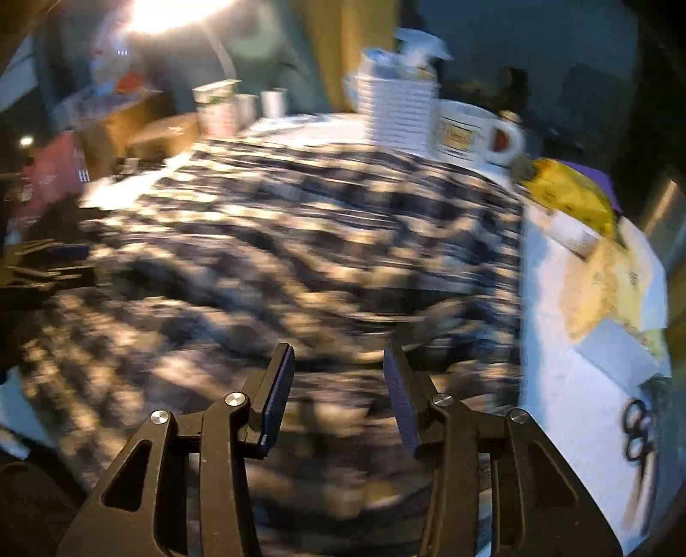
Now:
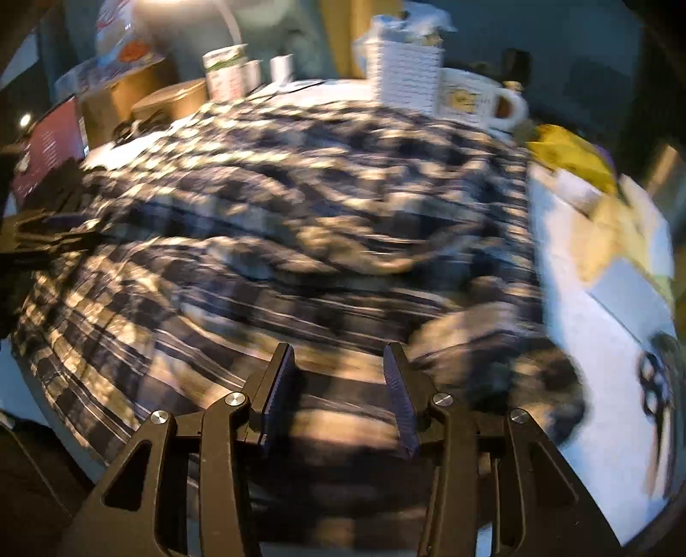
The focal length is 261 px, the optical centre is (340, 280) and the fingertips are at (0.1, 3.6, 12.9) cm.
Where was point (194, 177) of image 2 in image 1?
[189, 243]
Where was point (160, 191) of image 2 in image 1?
[158, 255]
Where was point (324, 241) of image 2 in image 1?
[310, 331]
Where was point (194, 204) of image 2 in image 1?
[190, 273]
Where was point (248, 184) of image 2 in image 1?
[240, 258]
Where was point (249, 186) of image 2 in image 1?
[241, 261]
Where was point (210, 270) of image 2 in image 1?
[204, 344]
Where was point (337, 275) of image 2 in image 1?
[322, 360]
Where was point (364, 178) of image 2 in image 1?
[353, 242]
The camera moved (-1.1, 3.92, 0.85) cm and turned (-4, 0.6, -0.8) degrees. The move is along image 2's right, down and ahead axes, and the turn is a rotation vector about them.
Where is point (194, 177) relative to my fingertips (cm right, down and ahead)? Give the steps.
Same point in image 1: (189, 243)
Lens distortion: too large to triangulate
Estimated depth ~ 18.7 cm
Right of the camera ~ -12.6 cm
Down from the camera ~ -8.8 cm
From the fingertips = (right, down, depth) - fingertips = (-12.6, -8.8, 18.7) - (0.1, 3.6, 12.9) = (-12.7, -12.4, 5.8) cm
If I closed now, would that point be between the fingertips? no
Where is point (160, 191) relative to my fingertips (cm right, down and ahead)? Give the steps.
Same point in image 1: (158, 255)
Lens distortion: too large to triangulate
Estimated depth ~ 17.8 cm
Right of the camera ~ -15.6 cm
Down from the camera ~ -7.7 cm
From the fingertips = (right, down, depth) - fingertips = (-15.6, -7.7, 17.8) - (0.1, 3.6, 12.9) = (-15.7, -11.3, 4.9) cm
If I closed now, would that point be between the fingertips? no
